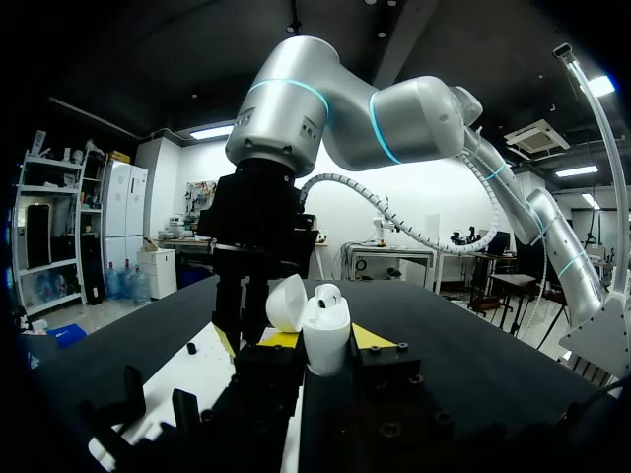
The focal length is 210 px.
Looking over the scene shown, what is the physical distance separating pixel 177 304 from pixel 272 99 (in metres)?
0.412

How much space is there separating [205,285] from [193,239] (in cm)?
242.4

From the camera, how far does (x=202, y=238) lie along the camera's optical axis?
8.089 feet

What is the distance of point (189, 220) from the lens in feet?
9.673

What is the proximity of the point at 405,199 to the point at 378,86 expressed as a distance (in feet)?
5.865

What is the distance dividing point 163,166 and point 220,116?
1331 millimetres

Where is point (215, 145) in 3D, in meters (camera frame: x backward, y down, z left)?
(-2.969, -1.832, 2.040)

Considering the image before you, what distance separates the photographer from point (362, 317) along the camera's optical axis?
0.375 m

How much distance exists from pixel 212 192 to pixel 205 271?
52.37 inches

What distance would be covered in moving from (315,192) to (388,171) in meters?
1.220

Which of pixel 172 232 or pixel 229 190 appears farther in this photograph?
pixel 172 232

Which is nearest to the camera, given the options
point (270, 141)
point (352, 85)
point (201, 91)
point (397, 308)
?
point (270, 141)

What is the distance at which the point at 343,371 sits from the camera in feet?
0.683

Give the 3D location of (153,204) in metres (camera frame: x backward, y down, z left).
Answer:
(-2.423, -0.713, 2.878)

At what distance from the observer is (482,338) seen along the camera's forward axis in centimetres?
25.4

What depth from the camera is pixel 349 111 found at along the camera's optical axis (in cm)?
18.8

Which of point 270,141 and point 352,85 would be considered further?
point 352,85

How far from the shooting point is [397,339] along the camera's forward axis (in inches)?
11.28

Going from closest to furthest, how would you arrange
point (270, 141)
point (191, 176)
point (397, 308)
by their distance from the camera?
point (270, 141) → point (397, 308) → point (191, 176)

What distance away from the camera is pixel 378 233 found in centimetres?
278.7

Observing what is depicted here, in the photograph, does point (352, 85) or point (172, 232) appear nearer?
point (352, 85)

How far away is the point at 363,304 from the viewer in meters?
0.445

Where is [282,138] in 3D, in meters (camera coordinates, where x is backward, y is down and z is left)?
(-0.153, -0.091, 0.040)
